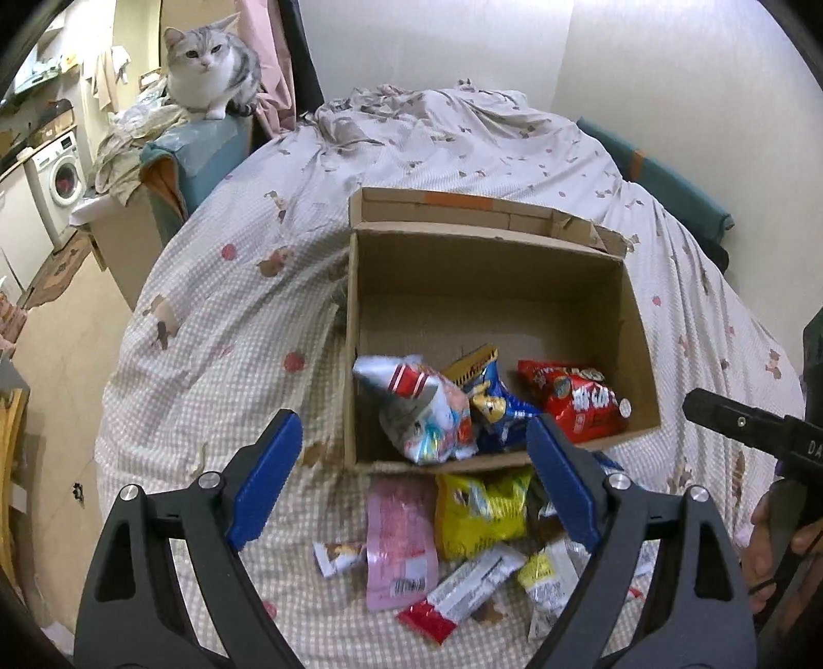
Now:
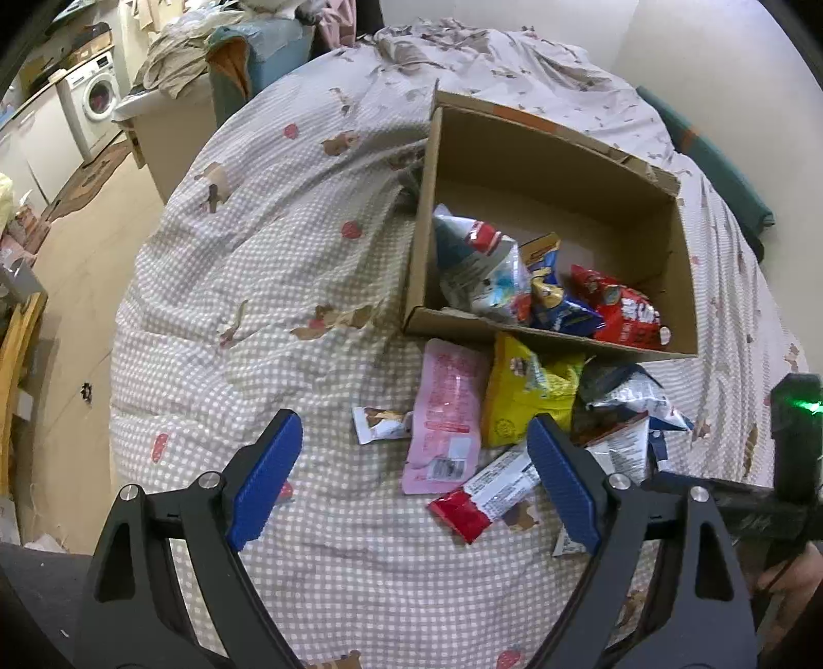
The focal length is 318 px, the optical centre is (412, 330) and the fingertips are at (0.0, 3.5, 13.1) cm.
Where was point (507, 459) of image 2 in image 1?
[466, 570]
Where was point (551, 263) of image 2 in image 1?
[491, 374]
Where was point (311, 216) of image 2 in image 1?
[254, 351]
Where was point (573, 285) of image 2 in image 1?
[521, 382]
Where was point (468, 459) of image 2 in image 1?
[428, 574]
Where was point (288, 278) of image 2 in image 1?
[241, 420]
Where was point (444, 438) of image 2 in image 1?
[400, 563]
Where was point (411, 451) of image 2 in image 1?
[370, 578]
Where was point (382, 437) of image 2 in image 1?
[342, 568]
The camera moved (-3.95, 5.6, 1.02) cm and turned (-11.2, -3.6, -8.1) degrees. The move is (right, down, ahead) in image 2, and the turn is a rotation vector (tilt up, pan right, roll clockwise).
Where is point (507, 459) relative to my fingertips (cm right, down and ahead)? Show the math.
Same point in image 1: (466, 570)
Lens distortion: too large to triangulate
Depth by eye ≈ 21.4 cm
Right of the camera ≈ 7.1 cm
Down from the camera ≈ 9.6 cm
Offset = (right, down, depth) - fingertips = (7.1, 9.6, 21.4) - (0.0, 3.5, 13.1) = (7.1, 6.1, 8.3) cm
If I closed now, would that point be between the fingertips? no
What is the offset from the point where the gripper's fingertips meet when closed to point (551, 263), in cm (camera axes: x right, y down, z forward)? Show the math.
Same point in image 1: (491, 374)
Lens distortion: too large to triangulate
Depth by eye ≈ 25.8 cm
Right of the camera ≈ 12.3 cm
Down from the camera ≈ -5.9 cm
Offset = (right, down, depth) - fingertips = (12.3, -5.9, 25.8) - (0.0, 3.5, 13.1) = (12.3, -9.4, 12.7) cm
If I closed now, would that point be between the fingertips? no
